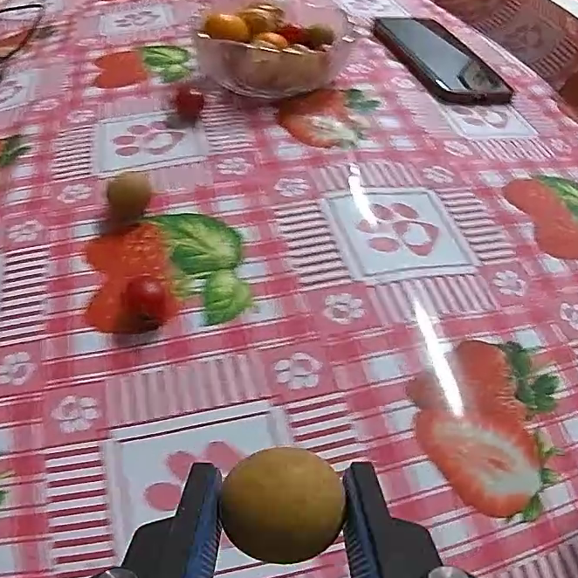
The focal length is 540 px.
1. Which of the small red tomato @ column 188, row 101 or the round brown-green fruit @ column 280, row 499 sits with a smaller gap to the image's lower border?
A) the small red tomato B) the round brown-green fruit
B) the round brown-green fruit
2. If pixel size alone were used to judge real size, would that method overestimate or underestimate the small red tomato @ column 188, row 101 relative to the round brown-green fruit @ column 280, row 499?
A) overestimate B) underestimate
B) underestimate
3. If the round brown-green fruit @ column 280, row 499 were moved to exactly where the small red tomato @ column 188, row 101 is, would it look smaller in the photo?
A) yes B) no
A) yes
